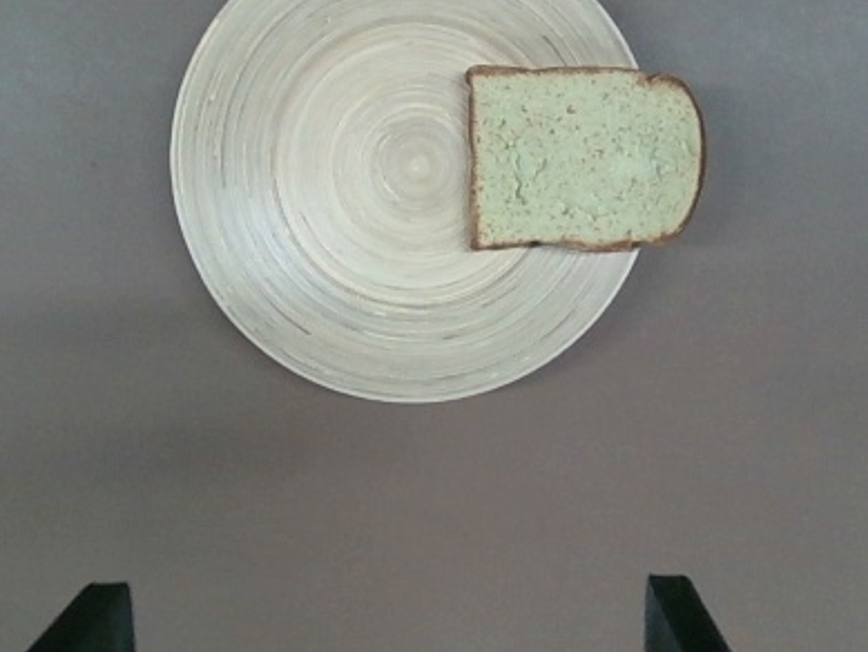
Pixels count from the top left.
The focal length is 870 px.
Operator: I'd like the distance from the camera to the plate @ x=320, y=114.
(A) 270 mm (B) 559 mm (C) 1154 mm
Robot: (B) 559 mm
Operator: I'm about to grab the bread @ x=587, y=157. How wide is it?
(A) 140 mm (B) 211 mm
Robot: (A) 140 mm
